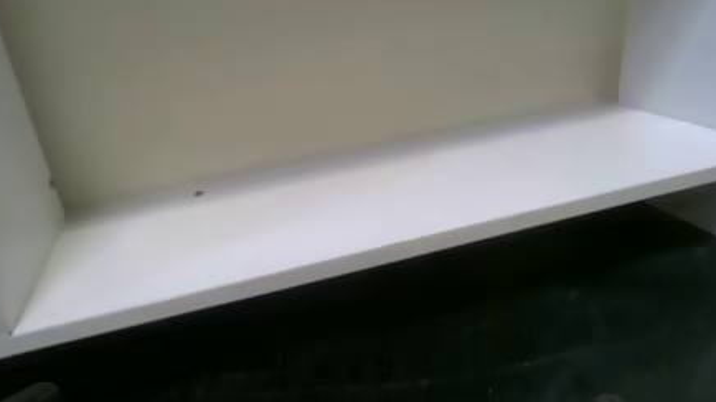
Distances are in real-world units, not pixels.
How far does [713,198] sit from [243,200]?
0.368 meters

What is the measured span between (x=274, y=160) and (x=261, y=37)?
0.107 metres

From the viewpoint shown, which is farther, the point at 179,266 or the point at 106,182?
the point at 106,182

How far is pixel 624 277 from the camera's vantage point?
39.5cm

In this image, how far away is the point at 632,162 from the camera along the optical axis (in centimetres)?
39.9

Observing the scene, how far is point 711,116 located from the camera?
1.485 feet

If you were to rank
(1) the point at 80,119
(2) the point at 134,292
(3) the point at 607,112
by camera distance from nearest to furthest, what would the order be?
(2) the point at 134,292
(1) the point at 80,119
(3) the point at 607,112

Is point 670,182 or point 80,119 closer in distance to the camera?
point 670,182

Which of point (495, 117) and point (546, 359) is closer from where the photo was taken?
point (546, 359)

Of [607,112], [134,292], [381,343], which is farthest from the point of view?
[607,112]

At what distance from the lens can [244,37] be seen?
0.442 m

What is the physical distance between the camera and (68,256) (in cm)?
36.8

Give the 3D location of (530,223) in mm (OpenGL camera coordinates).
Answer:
(109, -15, -348)

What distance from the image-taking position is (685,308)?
0.358 meters

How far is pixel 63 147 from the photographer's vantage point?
43.4 cm

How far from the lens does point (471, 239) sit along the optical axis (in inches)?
13.33

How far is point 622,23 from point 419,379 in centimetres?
41.2

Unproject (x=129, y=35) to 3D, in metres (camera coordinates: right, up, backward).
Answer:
(-0.178, 0.129, -0.418)

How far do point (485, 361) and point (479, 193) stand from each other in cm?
11.4

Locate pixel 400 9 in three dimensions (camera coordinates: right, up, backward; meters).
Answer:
(0.035, 0.163, -0.472)

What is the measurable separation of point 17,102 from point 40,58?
0.040 meters

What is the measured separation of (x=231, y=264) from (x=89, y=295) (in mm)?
87

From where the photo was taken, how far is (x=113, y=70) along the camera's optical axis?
1.389ft
